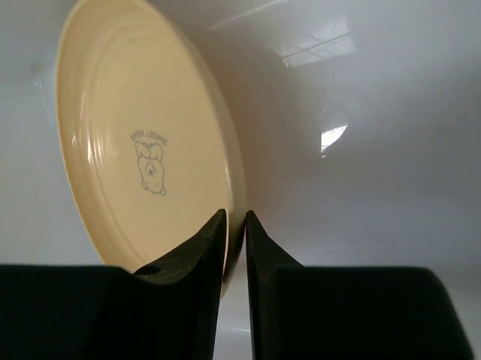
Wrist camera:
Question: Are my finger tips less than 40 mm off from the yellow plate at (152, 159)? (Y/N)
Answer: N.

